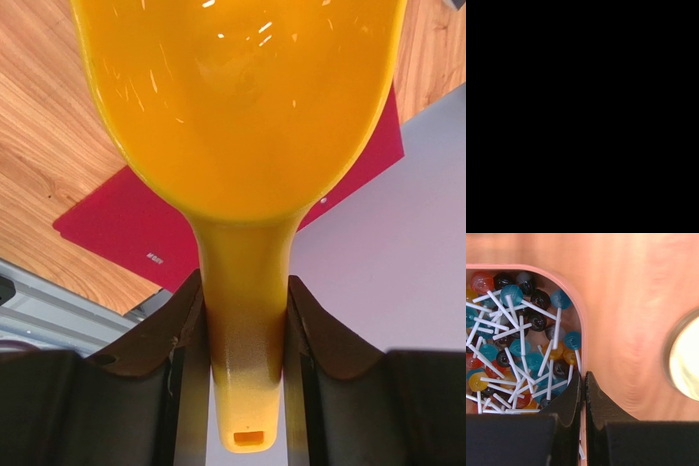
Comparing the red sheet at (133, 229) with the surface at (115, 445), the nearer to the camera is the surface at (115, 445).
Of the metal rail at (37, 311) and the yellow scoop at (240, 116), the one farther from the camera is the metal rail.
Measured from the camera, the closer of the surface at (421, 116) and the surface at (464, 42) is the surface at (464, 42).
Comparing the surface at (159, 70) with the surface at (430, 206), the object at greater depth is the surface at (430, 206).
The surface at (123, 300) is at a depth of 46.1cm.
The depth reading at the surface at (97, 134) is 29.0cm.
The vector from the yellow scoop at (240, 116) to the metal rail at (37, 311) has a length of 37.8cm.
